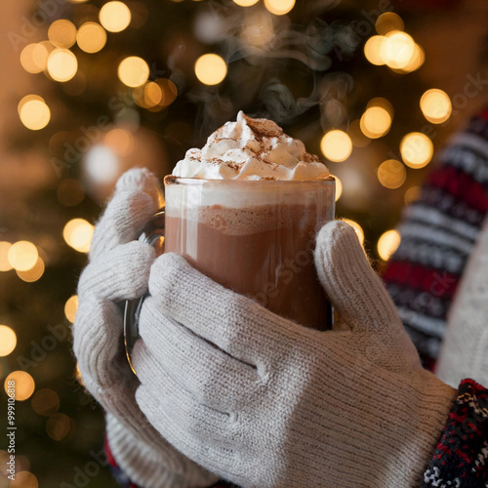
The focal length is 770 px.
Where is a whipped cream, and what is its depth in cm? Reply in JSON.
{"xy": [251, 154], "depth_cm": 35.4}
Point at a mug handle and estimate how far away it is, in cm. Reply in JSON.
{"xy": [136, 305], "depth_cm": 38.2}
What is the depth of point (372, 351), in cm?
36.1
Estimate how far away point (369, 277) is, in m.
0.359
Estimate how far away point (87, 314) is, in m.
0.385
